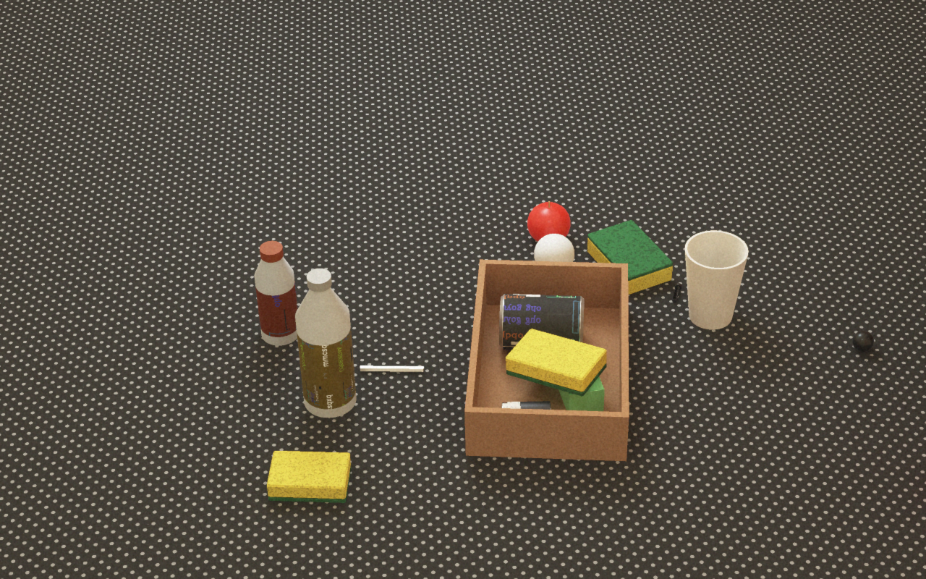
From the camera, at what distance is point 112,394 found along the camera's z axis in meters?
2.286

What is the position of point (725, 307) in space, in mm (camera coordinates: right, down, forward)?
(350, 24, 2335)

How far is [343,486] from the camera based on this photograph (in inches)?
83.11

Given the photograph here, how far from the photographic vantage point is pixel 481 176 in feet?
8.686

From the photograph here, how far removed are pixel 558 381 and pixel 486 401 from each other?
4.40 inches

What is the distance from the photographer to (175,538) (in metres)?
2.088

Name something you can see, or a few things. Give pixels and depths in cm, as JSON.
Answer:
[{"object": "ball", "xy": [554, 249], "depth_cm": 242.3}]

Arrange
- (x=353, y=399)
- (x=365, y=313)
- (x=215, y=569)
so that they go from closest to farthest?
(x=215, y=569) < (x=353, y=399) < (x=365, y=313)

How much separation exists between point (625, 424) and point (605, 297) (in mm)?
295

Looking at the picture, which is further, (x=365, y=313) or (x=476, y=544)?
(x=365, y=313)

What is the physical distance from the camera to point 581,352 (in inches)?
87.51

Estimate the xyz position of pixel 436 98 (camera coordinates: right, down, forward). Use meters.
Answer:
(-0.042, -0.308, 2.817)

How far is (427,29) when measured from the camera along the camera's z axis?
2982 millimetres

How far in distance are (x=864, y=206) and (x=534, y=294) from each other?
572 millimetres

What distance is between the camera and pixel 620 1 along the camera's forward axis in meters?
3.043

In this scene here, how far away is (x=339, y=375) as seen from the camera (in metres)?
2.205

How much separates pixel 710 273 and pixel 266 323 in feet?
1.940

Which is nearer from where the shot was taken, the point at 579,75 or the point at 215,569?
the point at 215,569
